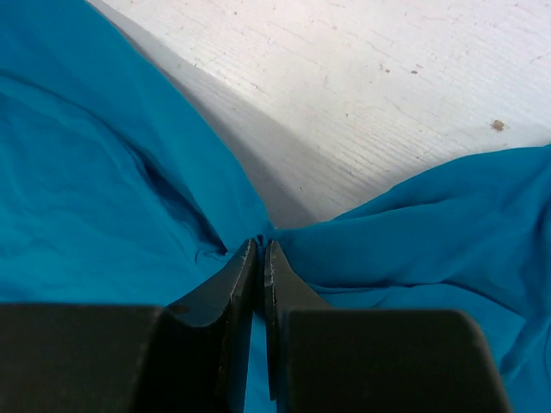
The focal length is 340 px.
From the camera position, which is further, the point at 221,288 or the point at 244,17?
the point at 244,17

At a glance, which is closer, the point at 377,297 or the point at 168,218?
the point at 377,297

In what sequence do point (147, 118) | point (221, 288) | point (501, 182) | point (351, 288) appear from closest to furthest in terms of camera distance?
point (221, 288)
point (501, 182)
point (351, 288)
point (147, 118)

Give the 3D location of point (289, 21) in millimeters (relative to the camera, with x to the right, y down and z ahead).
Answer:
(9, -124, 219)

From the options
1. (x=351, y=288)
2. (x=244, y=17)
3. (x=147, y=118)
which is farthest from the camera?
(x=147, y=118)

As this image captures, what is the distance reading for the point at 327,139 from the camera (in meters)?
0.216

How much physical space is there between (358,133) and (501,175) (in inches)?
3.21

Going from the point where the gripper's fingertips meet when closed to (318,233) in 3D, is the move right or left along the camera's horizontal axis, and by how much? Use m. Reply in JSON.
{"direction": "right", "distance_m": 0.031}

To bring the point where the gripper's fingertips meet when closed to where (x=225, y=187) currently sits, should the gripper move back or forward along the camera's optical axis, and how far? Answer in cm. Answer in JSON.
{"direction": "forward", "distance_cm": 6.5}

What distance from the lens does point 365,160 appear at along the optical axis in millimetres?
210

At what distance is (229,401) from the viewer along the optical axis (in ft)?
0.238

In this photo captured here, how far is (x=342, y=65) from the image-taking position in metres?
0.210

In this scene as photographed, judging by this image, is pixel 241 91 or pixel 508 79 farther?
pixel 241 91

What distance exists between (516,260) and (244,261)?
159 millimetres

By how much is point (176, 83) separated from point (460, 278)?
0.757 ft

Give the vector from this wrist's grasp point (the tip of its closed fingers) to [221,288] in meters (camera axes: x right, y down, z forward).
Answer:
(-0.008, 0.004, -0.060)

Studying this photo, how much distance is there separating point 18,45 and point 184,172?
0.671 feet

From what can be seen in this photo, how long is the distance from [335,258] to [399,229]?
4.1 cm

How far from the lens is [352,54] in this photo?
0.208 metres

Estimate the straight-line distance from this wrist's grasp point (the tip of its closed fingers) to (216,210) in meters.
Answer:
0.079

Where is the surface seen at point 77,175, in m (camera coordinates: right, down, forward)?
(-0.168, -0.030, 0.282)

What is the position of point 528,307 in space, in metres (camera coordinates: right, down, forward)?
(0.138, 0.052, 0.182)

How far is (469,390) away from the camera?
1.13 inches

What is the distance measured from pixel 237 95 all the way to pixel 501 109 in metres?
0.161

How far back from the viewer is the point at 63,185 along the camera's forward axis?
0.287 meters

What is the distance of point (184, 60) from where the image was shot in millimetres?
245

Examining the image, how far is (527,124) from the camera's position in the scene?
0.182m
